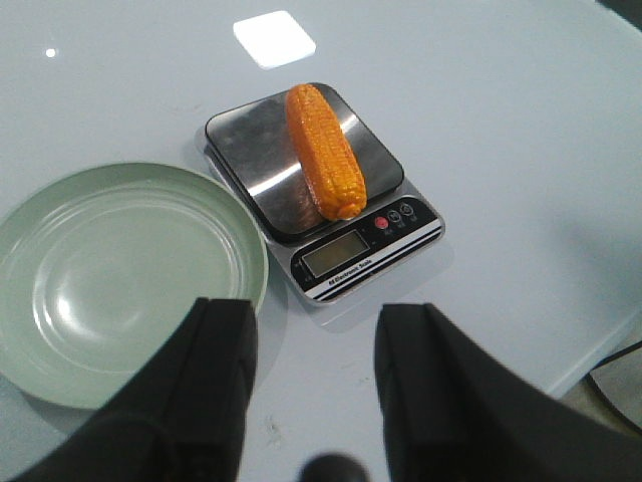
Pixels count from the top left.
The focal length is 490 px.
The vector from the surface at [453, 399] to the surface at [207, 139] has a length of 14.7 inches.
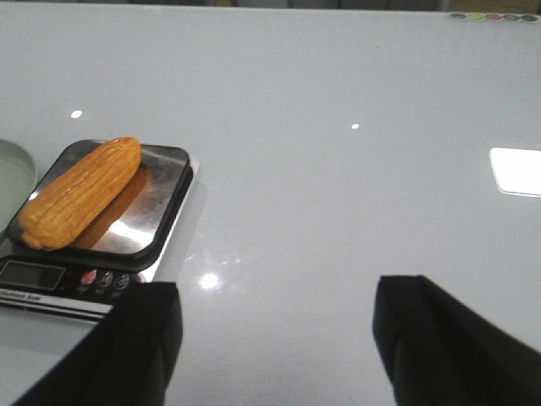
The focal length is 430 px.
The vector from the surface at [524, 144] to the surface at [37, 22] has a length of 31.4 inches.
